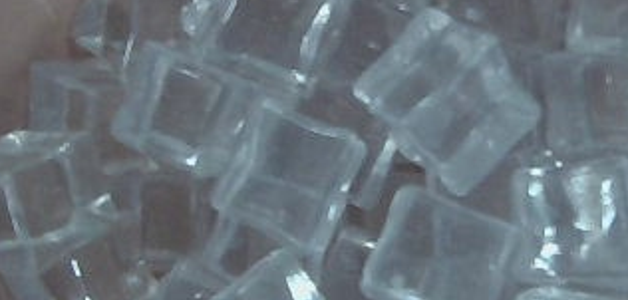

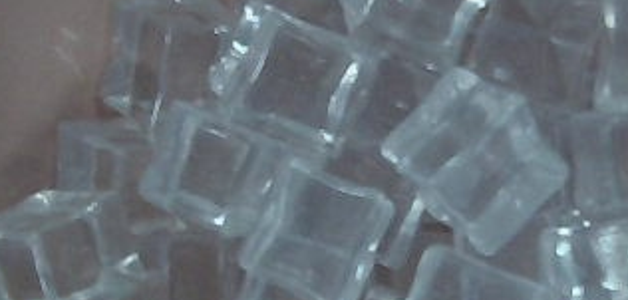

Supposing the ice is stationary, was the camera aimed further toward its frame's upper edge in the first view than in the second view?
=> no
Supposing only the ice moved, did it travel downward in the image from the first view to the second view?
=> yes
